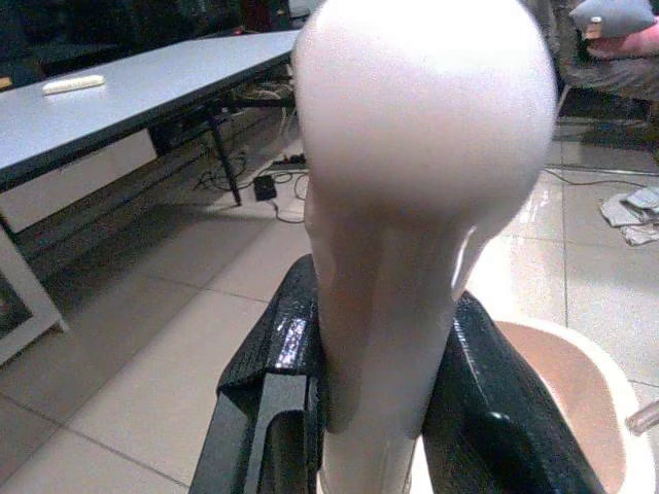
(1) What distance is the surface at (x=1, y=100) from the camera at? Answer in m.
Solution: 0.903 metres
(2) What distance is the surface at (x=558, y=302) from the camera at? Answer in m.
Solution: 1.014 metres
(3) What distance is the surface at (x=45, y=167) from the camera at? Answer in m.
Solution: 0.534 metres
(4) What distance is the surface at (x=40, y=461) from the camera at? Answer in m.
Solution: 0.893 metres
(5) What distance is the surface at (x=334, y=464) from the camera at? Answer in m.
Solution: 0.085 metres
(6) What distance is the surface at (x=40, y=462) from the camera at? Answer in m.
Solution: 0.891 metres
